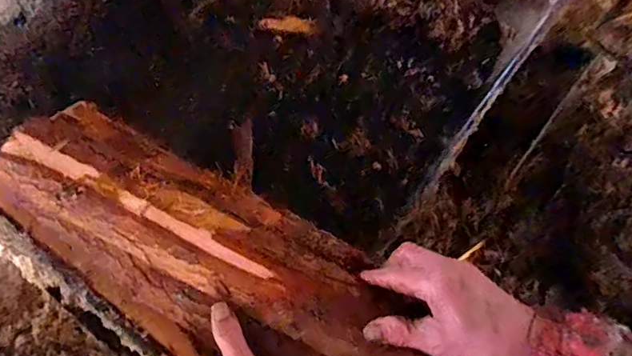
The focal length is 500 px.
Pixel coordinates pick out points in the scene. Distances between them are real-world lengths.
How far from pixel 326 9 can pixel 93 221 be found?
39.1 centimetres

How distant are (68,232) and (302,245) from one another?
0.23 meters

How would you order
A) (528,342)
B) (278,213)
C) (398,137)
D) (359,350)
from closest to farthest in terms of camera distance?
1. (528,342)
2. (359,350)
3. (278,213)
4. (398,137)

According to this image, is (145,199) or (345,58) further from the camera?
(345,58)

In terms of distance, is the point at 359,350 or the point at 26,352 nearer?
the point at 359,350

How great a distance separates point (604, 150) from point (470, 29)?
1.26 meters

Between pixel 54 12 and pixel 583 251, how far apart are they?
1505 millimetres

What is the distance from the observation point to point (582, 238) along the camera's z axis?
154.5 centimetres

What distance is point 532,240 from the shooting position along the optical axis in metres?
1.50

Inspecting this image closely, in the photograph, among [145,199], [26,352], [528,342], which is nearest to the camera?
[528,342]

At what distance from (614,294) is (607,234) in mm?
171

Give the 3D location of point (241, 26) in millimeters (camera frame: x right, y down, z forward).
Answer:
(-97, -192, 638)

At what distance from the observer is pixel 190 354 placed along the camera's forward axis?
455 mm

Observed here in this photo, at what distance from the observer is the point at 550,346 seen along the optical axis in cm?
36.2

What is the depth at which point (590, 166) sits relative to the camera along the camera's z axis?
168.1 centimetres

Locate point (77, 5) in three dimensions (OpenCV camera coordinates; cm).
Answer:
(-32.6, -23.4, 66.6)

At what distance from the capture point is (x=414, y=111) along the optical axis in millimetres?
596

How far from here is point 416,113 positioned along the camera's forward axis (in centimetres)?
59.5

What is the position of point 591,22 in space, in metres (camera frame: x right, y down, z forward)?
(0.837, -0.474, 1.608)

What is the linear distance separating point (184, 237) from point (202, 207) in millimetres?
36

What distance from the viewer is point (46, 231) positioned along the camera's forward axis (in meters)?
0.49

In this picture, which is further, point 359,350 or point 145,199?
point 145,199

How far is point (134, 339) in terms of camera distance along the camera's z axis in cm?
48.5
